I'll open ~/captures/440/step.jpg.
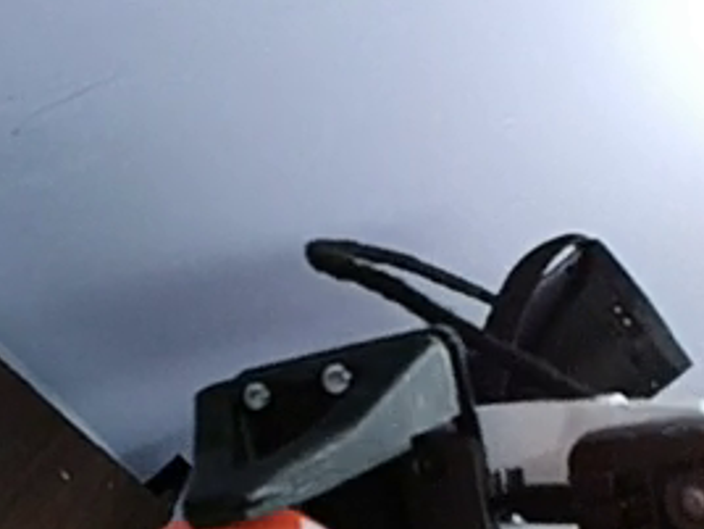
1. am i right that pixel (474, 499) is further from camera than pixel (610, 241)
no
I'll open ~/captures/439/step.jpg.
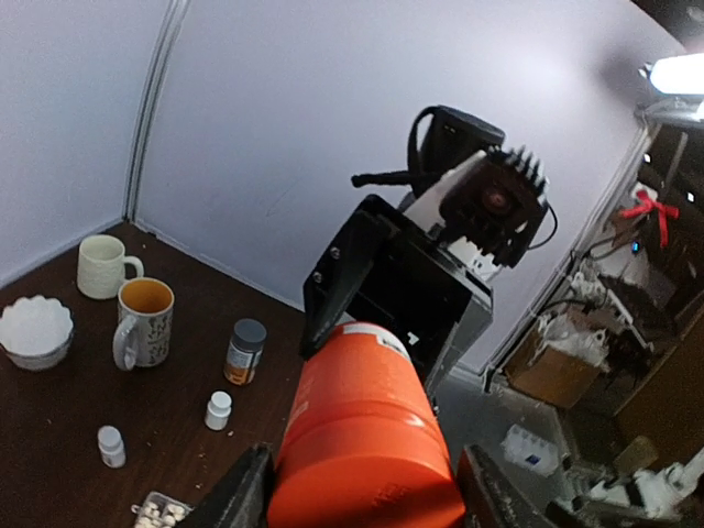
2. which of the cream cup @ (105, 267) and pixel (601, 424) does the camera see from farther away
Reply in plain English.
Pixel (601, 424) is farther.
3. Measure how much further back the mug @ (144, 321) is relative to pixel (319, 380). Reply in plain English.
34.0 cm more distance.
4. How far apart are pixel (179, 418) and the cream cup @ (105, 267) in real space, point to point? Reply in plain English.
~30.2 cm
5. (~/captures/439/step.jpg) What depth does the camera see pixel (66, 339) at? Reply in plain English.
About 42.9 cm from the camera.
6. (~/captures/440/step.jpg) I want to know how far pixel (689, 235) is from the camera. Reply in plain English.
75.3 cm or so.
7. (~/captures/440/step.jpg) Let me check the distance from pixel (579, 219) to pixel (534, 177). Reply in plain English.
I get 5.4 cm.
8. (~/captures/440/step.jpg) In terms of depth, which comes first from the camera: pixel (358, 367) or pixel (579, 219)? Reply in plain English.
It looks like pixel (358, 367) is nearer.
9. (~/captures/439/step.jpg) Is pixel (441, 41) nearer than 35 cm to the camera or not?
no
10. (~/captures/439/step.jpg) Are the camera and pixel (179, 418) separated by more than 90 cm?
no
